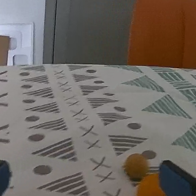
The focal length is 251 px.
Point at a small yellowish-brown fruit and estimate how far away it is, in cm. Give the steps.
Pixel: (136, 165)
Edge pixels: (127, 175), (145, 157)
Size in the image = √((145 − 127)² + (175 − 157)²) = 25 px
Physical size ≈ 2.7 cm
Distance = focal length × physical size / size in the image = 251 × 2.7 / 25 = 27.1 cm
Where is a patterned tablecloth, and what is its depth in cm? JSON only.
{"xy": [54, 115], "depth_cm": 33.9}
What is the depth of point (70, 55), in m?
1.747
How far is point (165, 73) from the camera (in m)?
0.519
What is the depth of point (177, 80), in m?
0.492
